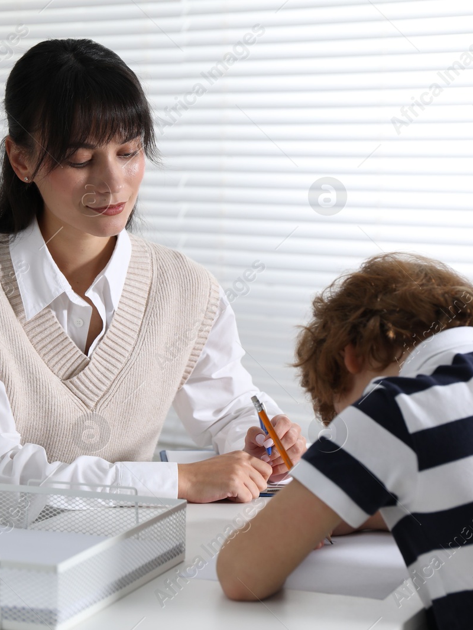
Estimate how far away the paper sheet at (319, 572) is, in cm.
95.6
